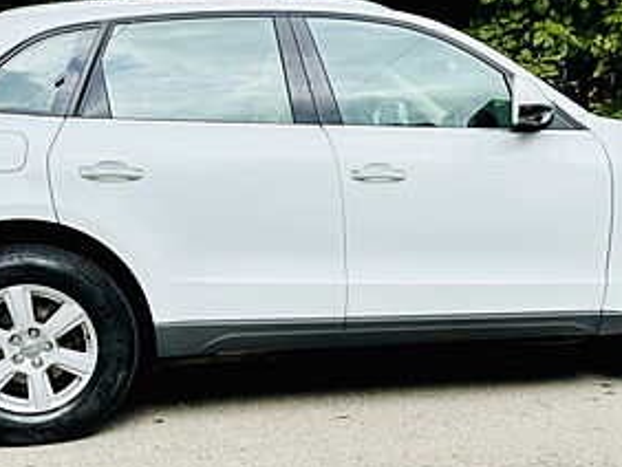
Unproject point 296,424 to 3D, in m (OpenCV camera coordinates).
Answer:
(-0.06, 0.78, 4.58)

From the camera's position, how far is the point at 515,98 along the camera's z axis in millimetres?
4670

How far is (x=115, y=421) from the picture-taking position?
467 centimetres

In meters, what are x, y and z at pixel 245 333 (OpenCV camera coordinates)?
(-0.26, 0.41, 4.51)

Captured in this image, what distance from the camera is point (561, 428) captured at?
14.5ft

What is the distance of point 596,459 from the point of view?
4.06 meters

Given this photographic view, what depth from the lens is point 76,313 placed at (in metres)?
4.37

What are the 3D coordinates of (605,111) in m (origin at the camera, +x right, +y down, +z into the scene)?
(2.09, -0.86, 8.04)

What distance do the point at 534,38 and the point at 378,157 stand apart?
3407 mm

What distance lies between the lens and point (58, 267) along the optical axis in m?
4.33

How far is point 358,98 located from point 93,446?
176 cm

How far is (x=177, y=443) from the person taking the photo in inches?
171

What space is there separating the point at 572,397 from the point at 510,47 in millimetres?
3508

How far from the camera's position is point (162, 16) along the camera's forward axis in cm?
466

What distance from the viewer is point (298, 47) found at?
4685mm

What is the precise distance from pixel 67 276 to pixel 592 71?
4.84 meters
